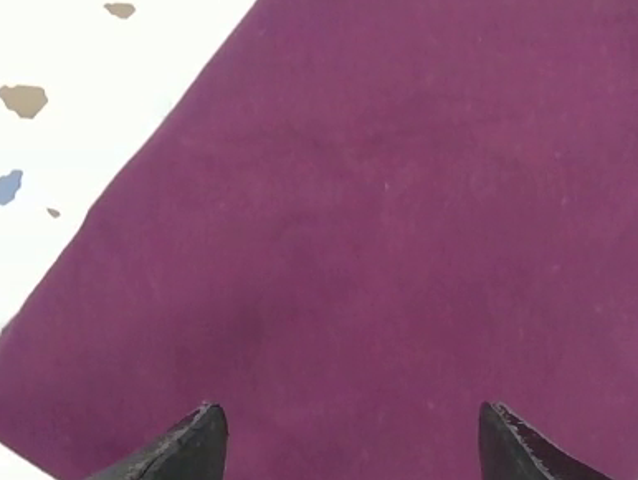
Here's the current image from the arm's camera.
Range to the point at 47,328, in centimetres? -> ~23.4 centimetres
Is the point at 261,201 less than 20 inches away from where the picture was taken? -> yep
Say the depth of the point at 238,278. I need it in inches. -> ~9.4 inches
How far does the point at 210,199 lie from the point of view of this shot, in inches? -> ~9.4 inches
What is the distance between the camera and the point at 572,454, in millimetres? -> ~246 millimetres
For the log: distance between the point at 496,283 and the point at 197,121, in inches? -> ~5.0 inches
